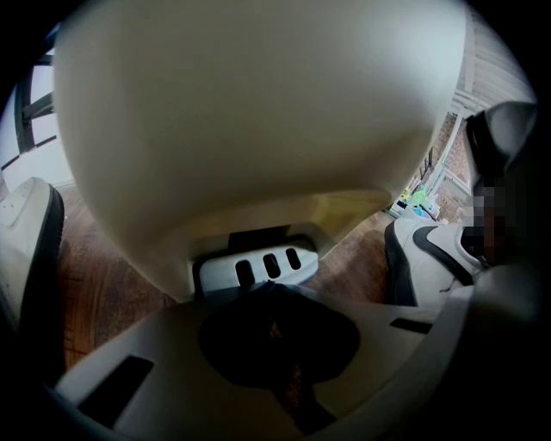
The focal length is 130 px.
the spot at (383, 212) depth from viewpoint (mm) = 491
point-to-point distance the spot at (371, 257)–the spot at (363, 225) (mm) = 122
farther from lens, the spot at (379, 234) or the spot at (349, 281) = spot at (379, 234)
